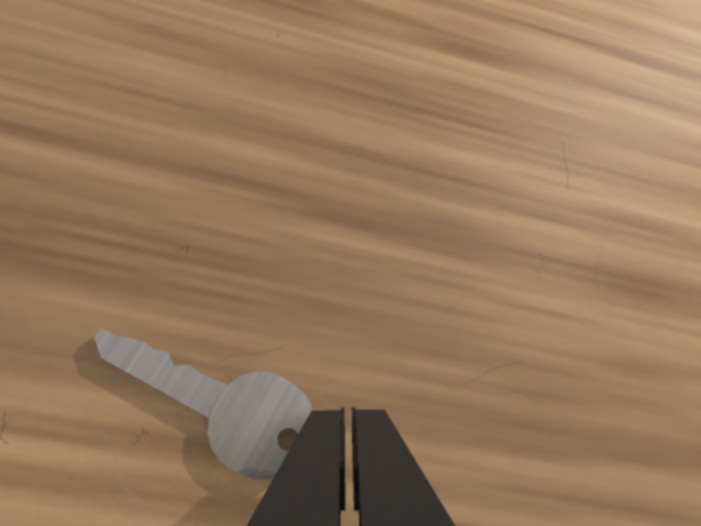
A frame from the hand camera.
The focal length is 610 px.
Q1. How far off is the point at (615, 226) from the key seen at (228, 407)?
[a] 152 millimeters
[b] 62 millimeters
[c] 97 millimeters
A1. [c]

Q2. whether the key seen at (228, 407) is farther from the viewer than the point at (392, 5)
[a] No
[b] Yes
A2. [a]

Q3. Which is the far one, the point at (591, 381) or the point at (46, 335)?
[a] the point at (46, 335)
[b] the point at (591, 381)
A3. [b]

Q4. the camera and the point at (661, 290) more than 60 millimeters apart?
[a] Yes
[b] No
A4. [a]

